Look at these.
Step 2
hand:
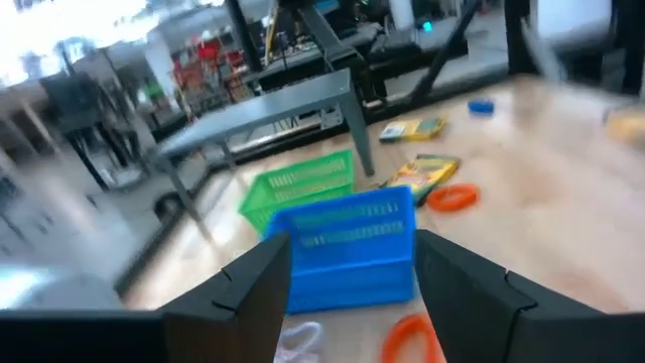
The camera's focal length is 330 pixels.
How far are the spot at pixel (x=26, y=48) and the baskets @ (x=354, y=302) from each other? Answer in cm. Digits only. 520.2
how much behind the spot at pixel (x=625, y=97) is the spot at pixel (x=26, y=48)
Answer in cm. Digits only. 329.5
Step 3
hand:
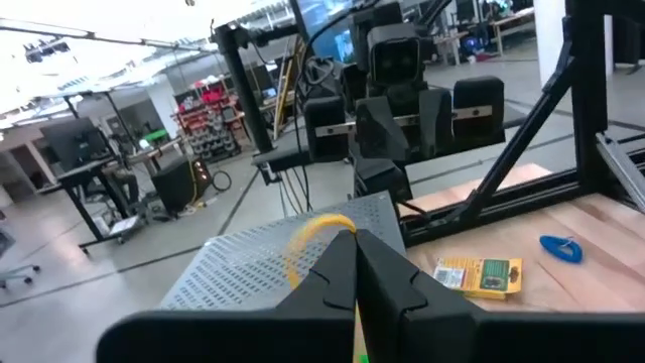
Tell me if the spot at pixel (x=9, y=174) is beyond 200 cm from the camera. yes
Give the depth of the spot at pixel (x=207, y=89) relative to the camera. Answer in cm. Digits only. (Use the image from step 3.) 508.2
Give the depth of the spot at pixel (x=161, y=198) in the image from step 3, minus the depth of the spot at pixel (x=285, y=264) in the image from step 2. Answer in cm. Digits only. 386.7
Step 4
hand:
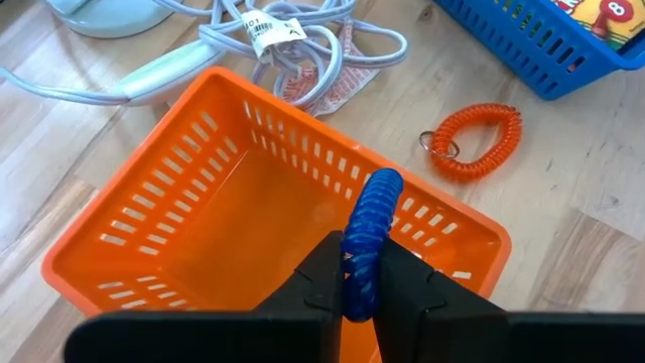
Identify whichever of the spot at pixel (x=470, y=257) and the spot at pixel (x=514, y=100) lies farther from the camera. spot at pixel (x=514, y=100)
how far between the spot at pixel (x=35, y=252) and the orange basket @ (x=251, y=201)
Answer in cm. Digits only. 12.5
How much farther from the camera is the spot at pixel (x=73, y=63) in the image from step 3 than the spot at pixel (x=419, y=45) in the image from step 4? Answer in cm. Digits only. 417.7
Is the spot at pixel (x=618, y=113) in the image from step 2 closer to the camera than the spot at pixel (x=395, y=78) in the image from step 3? no
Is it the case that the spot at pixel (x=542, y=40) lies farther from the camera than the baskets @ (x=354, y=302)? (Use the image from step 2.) yes
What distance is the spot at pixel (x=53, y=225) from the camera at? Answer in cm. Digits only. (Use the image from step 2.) 389.2
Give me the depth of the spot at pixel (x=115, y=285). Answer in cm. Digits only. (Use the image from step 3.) 288.1
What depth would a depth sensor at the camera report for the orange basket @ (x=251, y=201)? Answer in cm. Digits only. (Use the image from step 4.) 18.6
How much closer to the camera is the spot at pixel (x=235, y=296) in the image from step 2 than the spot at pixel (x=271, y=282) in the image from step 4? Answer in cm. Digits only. 11.2
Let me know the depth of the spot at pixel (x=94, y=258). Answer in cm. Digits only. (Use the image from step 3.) 372.2
